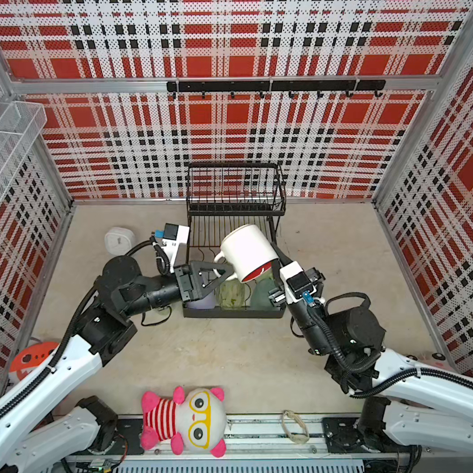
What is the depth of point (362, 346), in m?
0.480
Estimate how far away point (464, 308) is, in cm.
86.7
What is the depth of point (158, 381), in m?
0.842
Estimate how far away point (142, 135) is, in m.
1.069
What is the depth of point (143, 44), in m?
0.846
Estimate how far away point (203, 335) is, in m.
0.907
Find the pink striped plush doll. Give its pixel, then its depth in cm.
(198, 422), 70.3 cm
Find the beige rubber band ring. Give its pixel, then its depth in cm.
(298, 439), 73.0 cm
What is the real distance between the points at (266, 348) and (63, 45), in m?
0.954
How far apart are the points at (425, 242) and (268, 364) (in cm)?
62.4
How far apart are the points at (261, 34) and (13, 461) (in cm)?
99.5
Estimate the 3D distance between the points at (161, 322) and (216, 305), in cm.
34.3
